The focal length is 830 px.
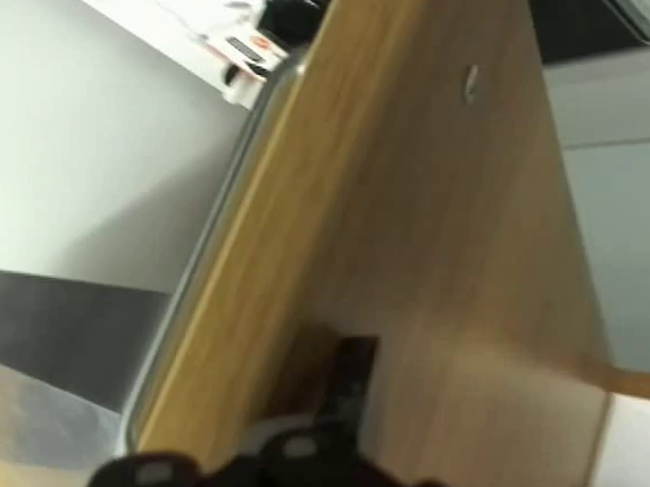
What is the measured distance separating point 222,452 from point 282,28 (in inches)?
49.25

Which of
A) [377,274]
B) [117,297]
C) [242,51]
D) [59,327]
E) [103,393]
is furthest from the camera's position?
[242,51]

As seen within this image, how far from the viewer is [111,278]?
1.748 m

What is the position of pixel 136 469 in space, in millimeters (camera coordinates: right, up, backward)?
(-24, -29, -110)

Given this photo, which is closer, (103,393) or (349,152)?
(349,152)

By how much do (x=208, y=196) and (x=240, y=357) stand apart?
5.604 ft

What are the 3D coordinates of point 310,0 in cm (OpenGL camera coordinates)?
(-1.9, 36.7, -127.8)

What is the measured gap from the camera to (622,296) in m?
1.016

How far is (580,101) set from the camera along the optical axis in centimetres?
121.6

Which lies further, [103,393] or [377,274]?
[103,393]

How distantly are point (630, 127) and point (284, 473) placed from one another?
3.659ft

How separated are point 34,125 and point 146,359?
1.310 meters

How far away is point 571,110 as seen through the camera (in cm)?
122.7

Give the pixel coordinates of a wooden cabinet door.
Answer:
(432,220)

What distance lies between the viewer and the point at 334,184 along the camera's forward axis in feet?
0.477

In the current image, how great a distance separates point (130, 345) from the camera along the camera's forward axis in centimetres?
51.9

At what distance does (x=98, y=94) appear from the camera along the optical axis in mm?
1731

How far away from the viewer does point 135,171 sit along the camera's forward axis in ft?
5.783
